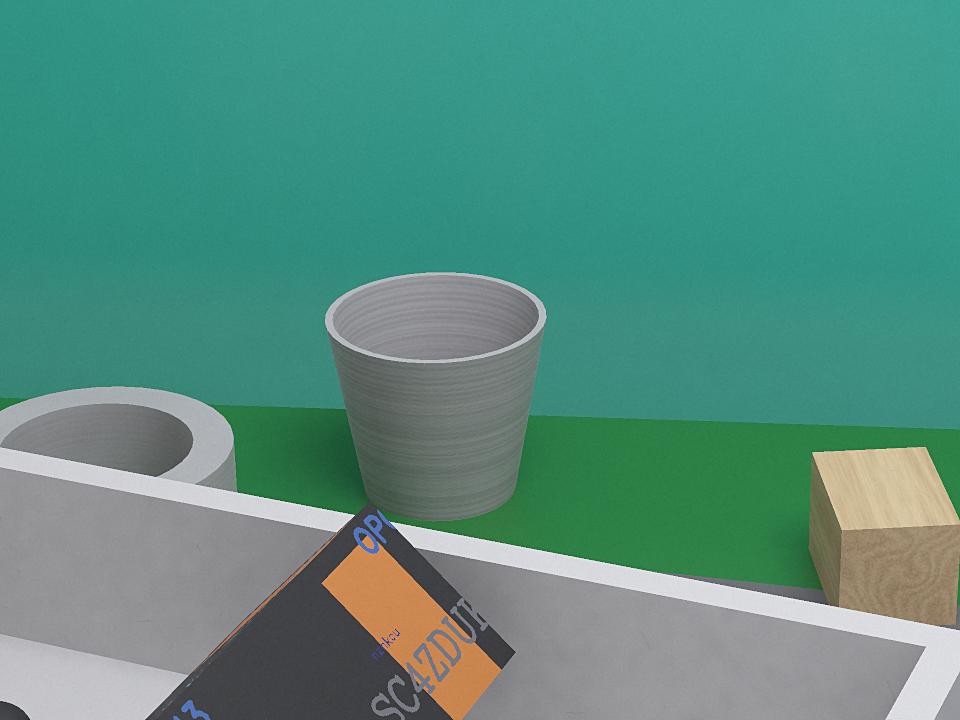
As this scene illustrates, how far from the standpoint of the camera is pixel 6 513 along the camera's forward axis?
1061 mm

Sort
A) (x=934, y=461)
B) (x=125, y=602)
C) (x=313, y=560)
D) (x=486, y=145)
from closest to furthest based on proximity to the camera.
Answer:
(x=313, y=560), (x=125, y=602), (x=934, y=461), (x=486, y=145)

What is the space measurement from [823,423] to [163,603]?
41.5 cm

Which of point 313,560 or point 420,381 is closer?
point 313,560

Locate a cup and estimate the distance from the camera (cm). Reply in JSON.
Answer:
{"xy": [437, 409], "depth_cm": 113.6}

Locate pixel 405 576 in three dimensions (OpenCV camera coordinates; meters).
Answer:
(-0.024, 0.071, 0.947)

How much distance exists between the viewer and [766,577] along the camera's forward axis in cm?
112.2

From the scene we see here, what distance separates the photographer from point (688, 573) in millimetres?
1126

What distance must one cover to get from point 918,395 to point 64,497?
18.18 inches

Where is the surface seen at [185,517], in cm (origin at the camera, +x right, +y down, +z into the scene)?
(-10.5, 5.6, 102.8)

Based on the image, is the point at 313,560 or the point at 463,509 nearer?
the point at 313,560

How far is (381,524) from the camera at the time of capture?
0.955 meters

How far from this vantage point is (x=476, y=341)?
120.5 cm

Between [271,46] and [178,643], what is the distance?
351mm

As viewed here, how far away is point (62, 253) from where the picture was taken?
136.0 centimetres

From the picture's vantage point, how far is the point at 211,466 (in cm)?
111.1

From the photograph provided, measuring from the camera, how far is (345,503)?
1.184 m

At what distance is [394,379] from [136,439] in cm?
11.4
